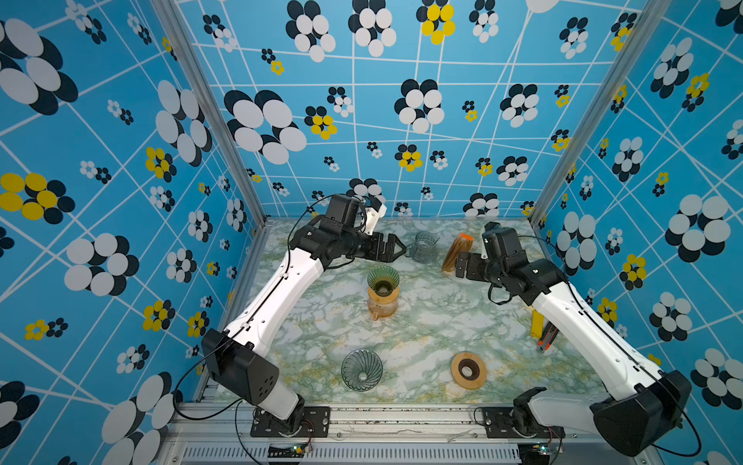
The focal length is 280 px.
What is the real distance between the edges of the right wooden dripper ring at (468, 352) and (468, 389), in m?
0.096
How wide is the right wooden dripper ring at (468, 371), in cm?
10.0
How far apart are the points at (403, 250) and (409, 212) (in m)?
0.582
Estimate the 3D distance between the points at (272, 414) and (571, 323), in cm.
60.3
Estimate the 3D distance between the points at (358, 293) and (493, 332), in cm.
46.6
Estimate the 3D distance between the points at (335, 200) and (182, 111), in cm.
58.1
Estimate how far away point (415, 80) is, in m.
0.851
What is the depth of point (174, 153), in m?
0.759
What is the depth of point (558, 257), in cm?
110.7
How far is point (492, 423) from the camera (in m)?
0.744
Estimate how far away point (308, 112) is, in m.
0.918
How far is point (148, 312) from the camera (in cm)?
68.0
